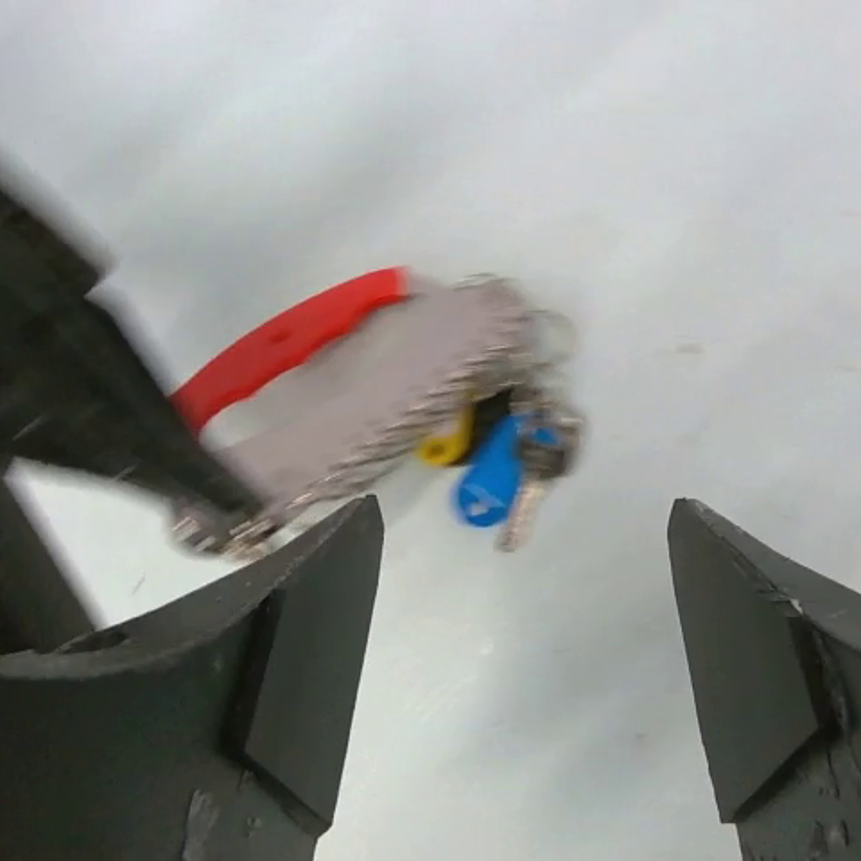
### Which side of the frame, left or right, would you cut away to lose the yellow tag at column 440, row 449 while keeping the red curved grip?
Right

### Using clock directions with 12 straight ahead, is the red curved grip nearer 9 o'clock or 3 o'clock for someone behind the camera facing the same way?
9 o'clock

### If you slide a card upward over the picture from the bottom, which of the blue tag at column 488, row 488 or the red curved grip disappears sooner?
The blue tag

